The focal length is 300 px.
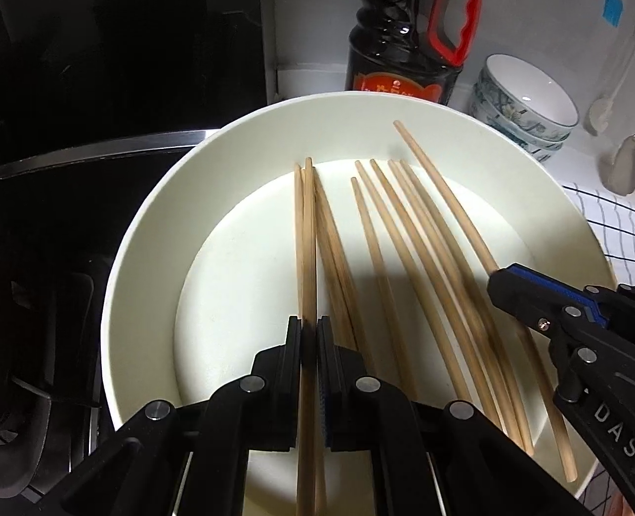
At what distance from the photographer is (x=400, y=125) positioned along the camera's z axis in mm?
202

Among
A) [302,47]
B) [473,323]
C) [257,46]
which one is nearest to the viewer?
[473,323]

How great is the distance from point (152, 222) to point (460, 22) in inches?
13.52

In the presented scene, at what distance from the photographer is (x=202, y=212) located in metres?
0.17

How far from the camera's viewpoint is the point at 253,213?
19.9 centimetres

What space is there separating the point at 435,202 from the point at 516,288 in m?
0.12

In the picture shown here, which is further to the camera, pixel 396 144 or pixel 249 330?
pixel 396 144

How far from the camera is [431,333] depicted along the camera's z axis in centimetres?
16.8

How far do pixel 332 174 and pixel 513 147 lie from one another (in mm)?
139

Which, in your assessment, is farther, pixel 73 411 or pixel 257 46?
pixel 257 46

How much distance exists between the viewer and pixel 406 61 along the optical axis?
185 millimetres

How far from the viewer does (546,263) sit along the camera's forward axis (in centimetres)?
18.6

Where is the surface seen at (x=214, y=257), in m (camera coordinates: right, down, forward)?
(-0.065, 0.000, 0.183)

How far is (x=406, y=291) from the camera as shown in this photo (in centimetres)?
18.0

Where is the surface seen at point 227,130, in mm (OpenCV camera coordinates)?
(-52, -74, 161)

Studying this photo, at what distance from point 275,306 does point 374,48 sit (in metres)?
0.20

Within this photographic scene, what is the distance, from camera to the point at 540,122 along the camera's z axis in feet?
0.65

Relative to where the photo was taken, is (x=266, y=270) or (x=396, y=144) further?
(x=396, y=144)

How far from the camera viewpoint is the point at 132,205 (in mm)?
232

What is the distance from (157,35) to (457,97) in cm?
32.6

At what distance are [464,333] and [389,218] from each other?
0.09 metres

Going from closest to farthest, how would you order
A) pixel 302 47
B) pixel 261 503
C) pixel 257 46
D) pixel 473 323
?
pixel 261 503
pixel 473 323
pixel 257 46
pixel 302 47

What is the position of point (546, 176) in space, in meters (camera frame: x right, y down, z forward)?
(0.163, -0.056, 0.165)
